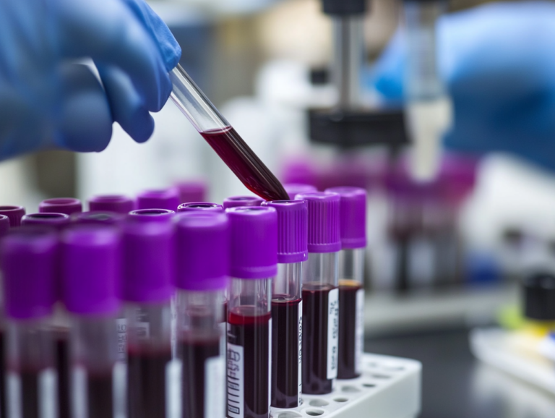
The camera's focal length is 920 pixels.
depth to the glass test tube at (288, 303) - 34.1 centimeters
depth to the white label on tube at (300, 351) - 34.6 centimeters
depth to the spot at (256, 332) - 32.6 centimeters
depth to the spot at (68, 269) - 28.5 centimeters
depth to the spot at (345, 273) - 38.4 centimeters
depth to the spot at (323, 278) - 36.4 centimeters
